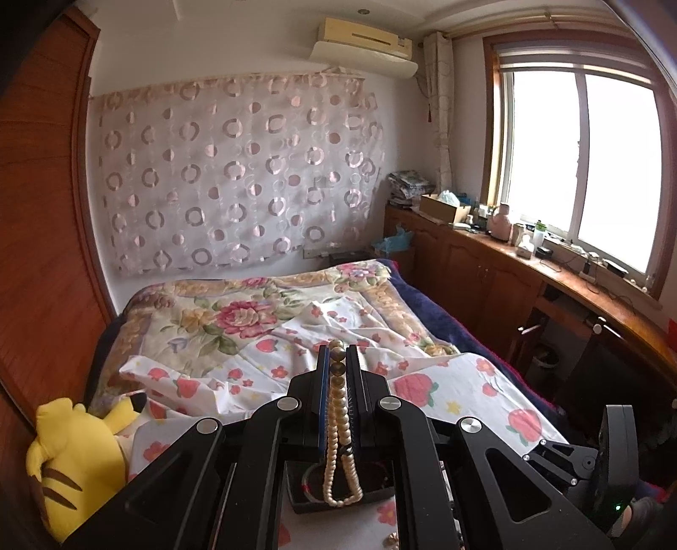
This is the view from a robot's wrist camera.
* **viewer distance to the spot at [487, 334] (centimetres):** 142.0
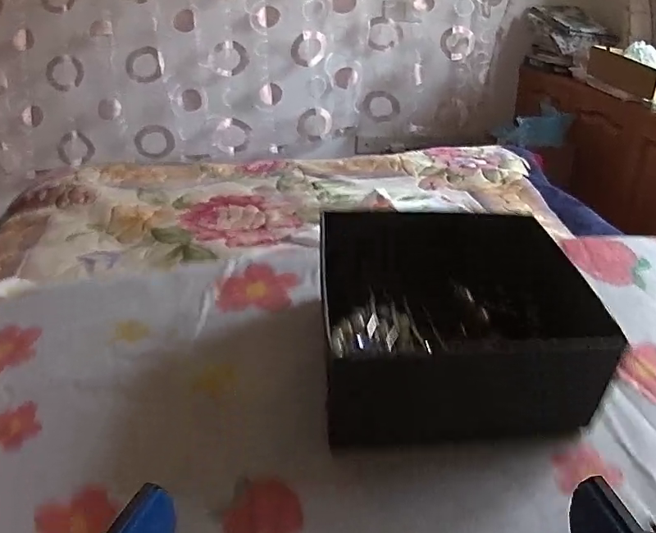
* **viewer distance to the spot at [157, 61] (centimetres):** 176.3
